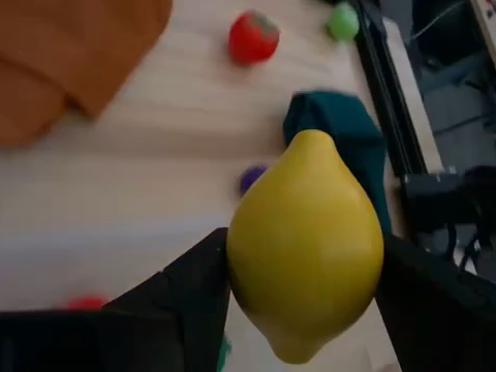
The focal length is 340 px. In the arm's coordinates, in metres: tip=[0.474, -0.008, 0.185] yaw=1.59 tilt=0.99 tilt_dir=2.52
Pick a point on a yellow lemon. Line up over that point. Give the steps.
Yellow lemon: at (305, 243)
Where the gripper would land: (299, 247)
Offset right in the picture ~ -0.022 m
Offset up in the picture ~ -0.006 m
Picture right, in the arm's axes = (cos(yaw), sin(yaw)) = (cos(1.59), sin(1.59)) = (-0.019, 1.000)
Picture up, in the arm's axes = (-sin(yaw), cos(yaw)) = (-1.000, -0.019)
Move = offset right * picture right + offset up * picture up = -0.022 * (-0.019, 1.000) + (-0.006) * (-1.000, -0.019) = (0.006, -0.022) m
Target = tip + move = (0.474, -0.008) + (0.006, -0.022) = (0.480, -0.030) m
Length of the move = sqrt(0.006**2 + (-0.022)**2) = 0.023 m
Lined up before the move (within 0.02 m)? 0.023 >= 0.02, so no
